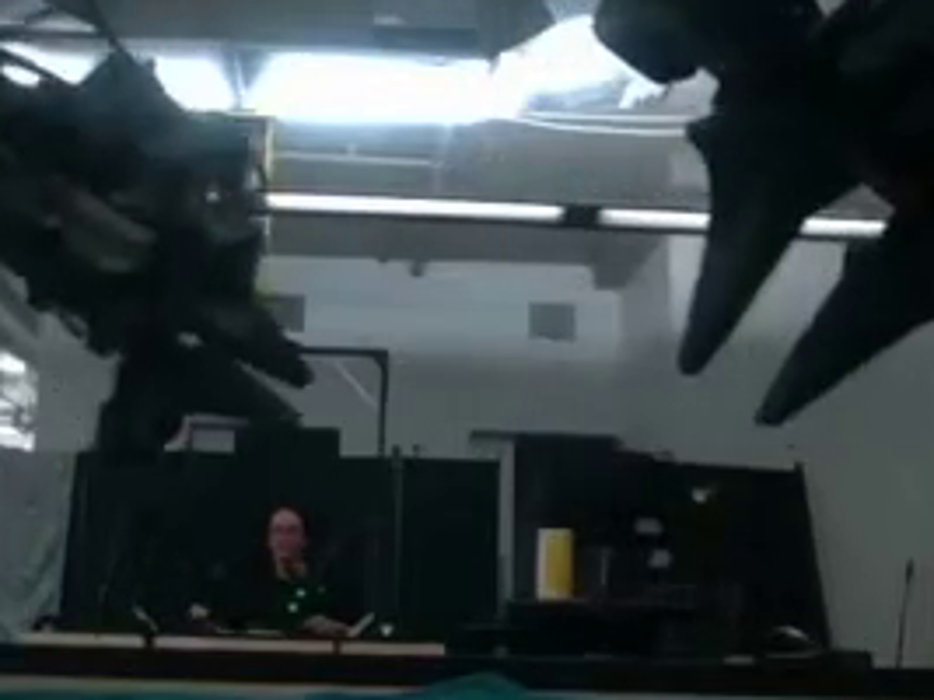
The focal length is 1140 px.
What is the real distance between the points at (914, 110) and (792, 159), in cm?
5.6
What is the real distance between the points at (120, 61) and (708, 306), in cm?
39.6
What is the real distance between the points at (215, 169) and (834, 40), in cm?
27.6
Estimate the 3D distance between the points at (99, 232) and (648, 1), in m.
0.30
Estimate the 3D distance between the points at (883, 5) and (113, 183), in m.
0.38
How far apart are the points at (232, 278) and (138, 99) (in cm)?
13.5
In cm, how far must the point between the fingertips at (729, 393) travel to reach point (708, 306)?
2.9
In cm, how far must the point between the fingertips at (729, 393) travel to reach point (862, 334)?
4.1
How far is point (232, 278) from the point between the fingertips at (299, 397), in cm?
6.4
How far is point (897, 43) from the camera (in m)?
0.32
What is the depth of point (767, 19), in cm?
30.3
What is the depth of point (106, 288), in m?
0.53
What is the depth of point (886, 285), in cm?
34.4
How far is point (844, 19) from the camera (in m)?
0.36
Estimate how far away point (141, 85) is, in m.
0.60
